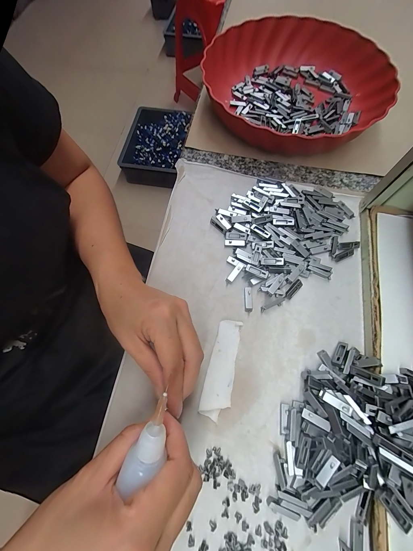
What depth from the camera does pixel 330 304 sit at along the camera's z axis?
0.777 ft

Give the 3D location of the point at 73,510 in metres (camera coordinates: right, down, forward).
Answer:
(-0.068, 0.120, 0.116)

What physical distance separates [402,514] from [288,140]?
0.343 metres

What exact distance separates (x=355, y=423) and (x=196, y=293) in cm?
17.4

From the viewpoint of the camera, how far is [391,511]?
162 millimetres

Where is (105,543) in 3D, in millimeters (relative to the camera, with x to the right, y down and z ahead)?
(-46, 123, 104)

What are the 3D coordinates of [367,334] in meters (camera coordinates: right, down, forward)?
(0.155, 0.057, 0.217)

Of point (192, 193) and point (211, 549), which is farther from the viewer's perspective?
point (192, 193)

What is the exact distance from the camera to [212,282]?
0.806 feet

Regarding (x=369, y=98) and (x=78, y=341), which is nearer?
(x=78, y=341)

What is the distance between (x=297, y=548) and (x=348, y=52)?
569 millimetres

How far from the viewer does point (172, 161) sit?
44.65 inches

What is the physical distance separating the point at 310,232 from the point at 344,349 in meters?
0.129

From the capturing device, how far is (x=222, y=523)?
0.578 ft

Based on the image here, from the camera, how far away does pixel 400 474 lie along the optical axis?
15.6cm

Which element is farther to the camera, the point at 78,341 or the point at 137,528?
the point at 78,341

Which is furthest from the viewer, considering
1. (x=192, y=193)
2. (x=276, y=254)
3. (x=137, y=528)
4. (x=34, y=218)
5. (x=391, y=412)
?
(x=192, y=193)

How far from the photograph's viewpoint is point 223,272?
0.820 ft

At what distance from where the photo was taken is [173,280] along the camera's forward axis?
24.7cm

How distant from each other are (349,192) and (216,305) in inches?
8.71

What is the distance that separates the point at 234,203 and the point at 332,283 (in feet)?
0.477

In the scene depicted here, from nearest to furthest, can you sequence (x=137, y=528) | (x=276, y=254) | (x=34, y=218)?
(x=137, y=528), (x=34, y=218), (x=276, y=254)

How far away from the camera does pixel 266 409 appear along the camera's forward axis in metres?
0.204
